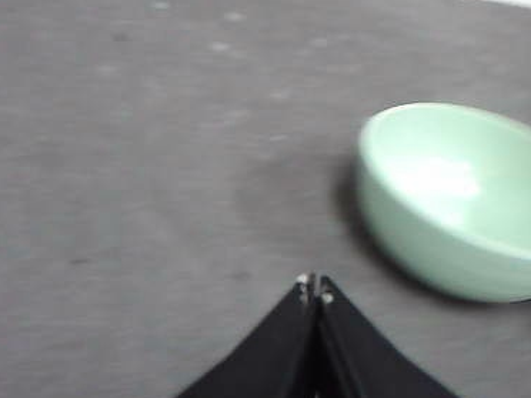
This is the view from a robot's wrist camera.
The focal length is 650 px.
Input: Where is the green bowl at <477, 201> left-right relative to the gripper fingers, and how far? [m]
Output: right: 0.099 m
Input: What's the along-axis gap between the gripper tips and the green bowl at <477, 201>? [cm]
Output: 26.1 cm
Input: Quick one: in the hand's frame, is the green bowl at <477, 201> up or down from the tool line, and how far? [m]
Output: down: 0.088 m
